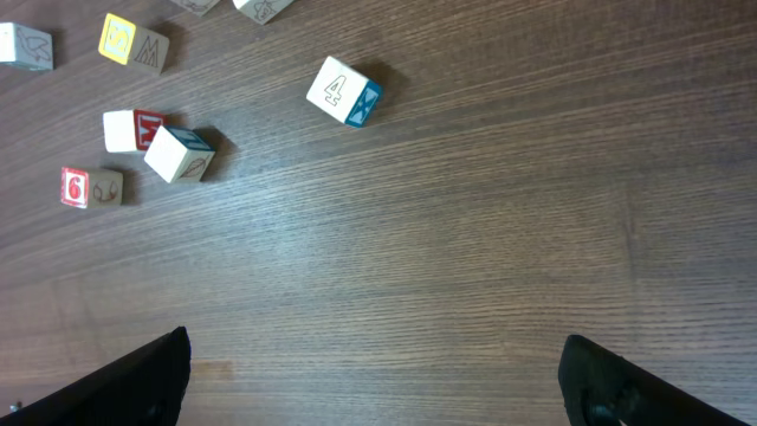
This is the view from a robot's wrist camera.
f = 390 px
Could you estimate how far the block located at (x=345, y=94) is from the fingertips of the gripper? Roughly is fine. -> 171 millimeters
How big is the sideways gap from the hand to the cube located at (x=25, y=42), and which way? Roughly is fine. -> 292 millimeters left
Tell me whether the hand should shift up or down, as the wrist camera sees it, to point at the cube located at (x=25, y=42). -> up
Suppose you drive the end effector forward by 200 millimeters. Would you still come up short of the cube located at (x=25, y=42)? (Y/N) -> Y
